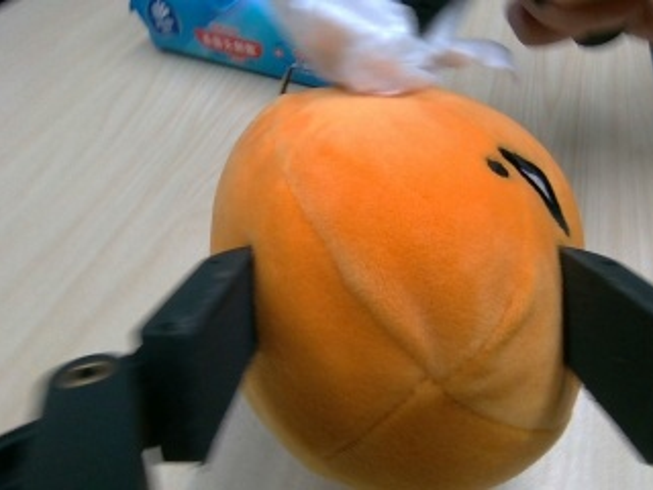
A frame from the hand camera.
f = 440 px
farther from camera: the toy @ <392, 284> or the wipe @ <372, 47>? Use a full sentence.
Between the toy @ <392, 284> and the wipe @ <372, 47>, the one lying at greater depth is the wipe.
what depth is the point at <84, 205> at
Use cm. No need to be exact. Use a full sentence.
The distance between the lens and the point at <84, 205> is 27 cm.
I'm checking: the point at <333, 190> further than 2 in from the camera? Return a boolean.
True
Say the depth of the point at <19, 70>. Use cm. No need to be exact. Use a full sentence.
In this image, the depth of the point at <19, 70> is roughly 38 cm.
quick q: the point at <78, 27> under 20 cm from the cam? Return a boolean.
False
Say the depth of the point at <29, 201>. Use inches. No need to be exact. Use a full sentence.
The depth of the point at <29, 201> is 11 in.
